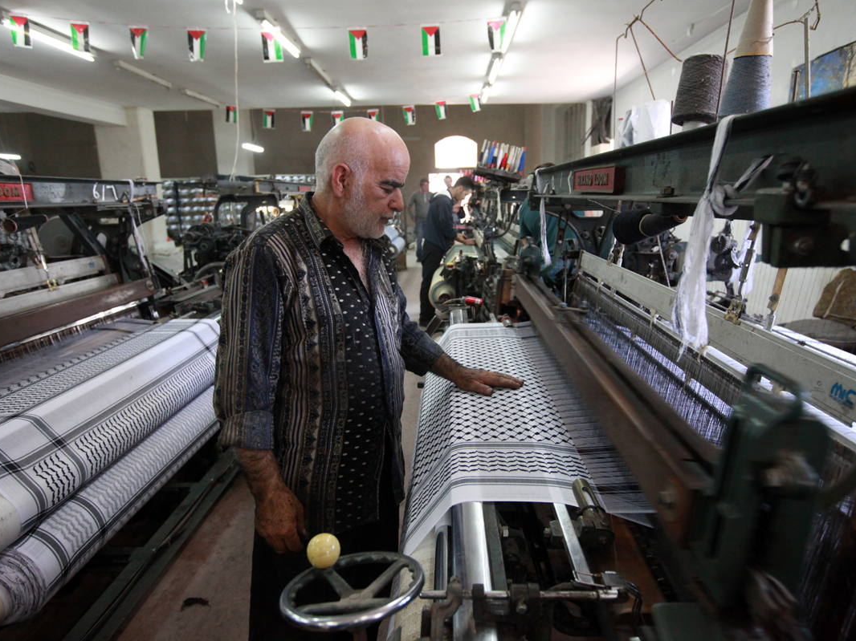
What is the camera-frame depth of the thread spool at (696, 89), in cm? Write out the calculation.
Edges: (702, 54), (693, 121)
Actual span across the line of sight ≈ 21.6 cm
Span in the image = √((702 − 693)² + (121 − 54)²) = 68 px
Focal length ≈ 480 px
Distance from the camera = focal length × actual span ÷ span in the image = 480 × 21.6 ÷ 68 = 152.5 cm
